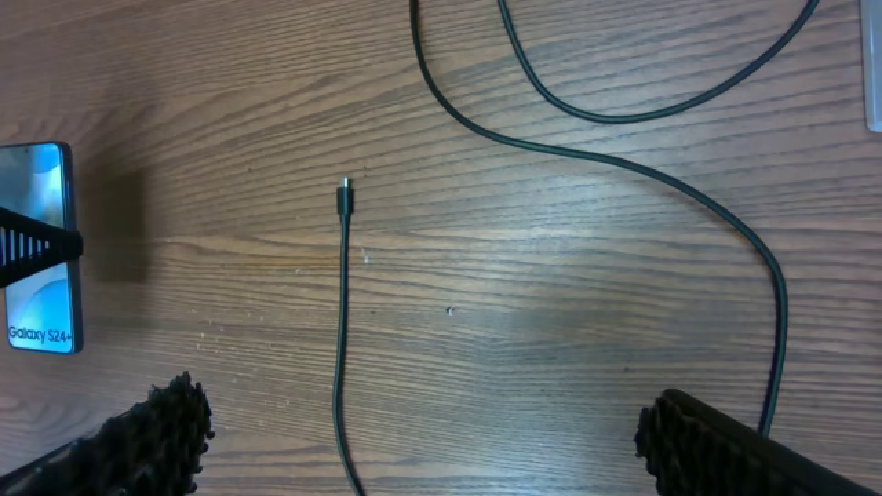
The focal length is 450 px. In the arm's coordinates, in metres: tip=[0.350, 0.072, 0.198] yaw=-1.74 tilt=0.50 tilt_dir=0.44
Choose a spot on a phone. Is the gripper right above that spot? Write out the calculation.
Phone: at (44, 316)
Going straight down, the gripper lands at: (532, 292)
Gap right in the picture ~ -0.352 m
Gap up in the picture ~ -0.027 m
Picture right, in the arm's axes = (cos(yaw), sin(yaw)) = (cos(-1.74), sin(-1.74)) = (-0.168, -0.986)
Picture up, in the arm's axes = (-sin(yaw), cos(yaw)) = (0.986, -0.168)
Move = gap right * picture right + gap up * picture up = -0.352 * (-0.168, -0.986) + (-0.027) * (0.986, -0.168) = (0.033, 0.352) m
Target = tip + move = (0.350, 0.072) + (0.033, 0.352) = (0.383, 0.424) m
Distance to move = sqrt(0.033**2 + 0.352**2) = 0.354 m
Lined up (within 0.02 m)? 0.354 >= 0.02, so no
